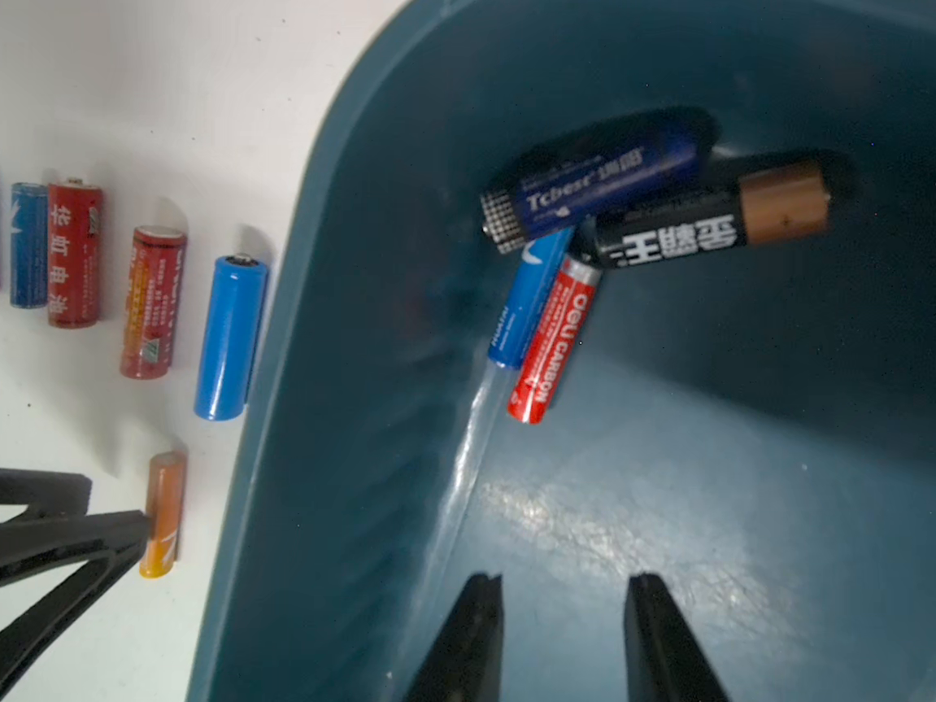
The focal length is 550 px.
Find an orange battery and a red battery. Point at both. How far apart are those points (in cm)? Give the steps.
Orange battery: pixel (166, 470), depth ≈ 19.0 cm
Red battery: pixel (155, 243), depth ≈ 17.3 cm
Gap in the image plane ≈ 7.2 cm
Depth gap = 19.0 − 17.3 = 1.7 cm
Straight-line distance = √(gap in the image plane² + depth gap²) = √(7.2² + 1.7²) = 7.4 cm
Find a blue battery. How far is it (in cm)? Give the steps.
Pixel: (237, 270)
Edge pixels: (218, 420), (243, 255)
Span in pixels = √((243 − 218)² + (420 − 255)²) = 167 px
Physical span ≈ 5.3 cm
Depth = focal length × physical span ÷ span in pixels = 550 × 5.3 ÷ 167 = 17.5 cm
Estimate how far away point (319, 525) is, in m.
0.123
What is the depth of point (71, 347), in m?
0.202
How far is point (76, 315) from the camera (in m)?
0.191
